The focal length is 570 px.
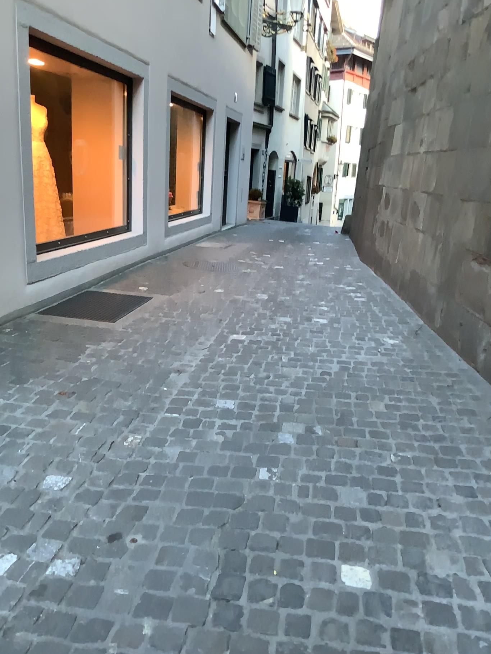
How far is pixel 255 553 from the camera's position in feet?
6.11

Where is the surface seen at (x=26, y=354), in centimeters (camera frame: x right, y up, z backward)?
(-135, -17, -354)

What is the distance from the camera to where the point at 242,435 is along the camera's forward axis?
269cm

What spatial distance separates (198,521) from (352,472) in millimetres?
693

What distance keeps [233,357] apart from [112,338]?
0.89 metres

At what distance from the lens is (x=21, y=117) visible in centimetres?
387

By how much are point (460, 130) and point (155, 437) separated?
3.22 metres

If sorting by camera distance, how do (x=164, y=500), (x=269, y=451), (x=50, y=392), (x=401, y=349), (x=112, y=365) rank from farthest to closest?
(x=401, y=349) > (x=112, y=365) > (x=50, y=392) > (x=269, y=451) > (x=164, y=500)

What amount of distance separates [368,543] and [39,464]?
1.33 meters

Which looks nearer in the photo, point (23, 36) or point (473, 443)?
point (473, 443)

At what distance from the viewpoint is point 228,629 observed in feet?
5.17

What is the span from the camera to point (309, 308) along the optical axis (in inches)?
195

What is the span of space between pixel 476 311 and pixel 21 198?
3.21 m

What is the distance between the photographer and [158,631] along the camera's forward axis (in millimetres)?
1563

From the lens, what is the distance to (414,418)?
2.86 m

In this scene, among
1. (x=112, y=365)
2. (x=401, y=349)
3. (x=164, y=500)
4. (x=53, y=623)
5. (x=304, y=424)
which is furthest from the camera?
(x=401, y=349)

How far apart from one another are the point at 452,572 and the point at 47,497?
1.43 meters

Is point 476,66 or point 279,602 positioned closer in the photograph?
point 279,602

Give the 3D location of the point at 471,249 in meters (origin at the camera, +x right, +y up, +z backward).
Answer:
(1.53, 0.53, -3.88)

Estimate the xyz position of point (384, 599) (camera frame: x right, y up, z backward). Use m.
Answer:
(0.41, -0.80, -1.69)

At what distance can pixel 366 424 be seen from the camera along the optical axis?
2.80m

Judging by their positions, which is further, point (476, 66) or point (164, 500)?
point (476, 66)

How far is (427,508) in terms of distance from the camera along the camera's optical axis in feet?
7.01
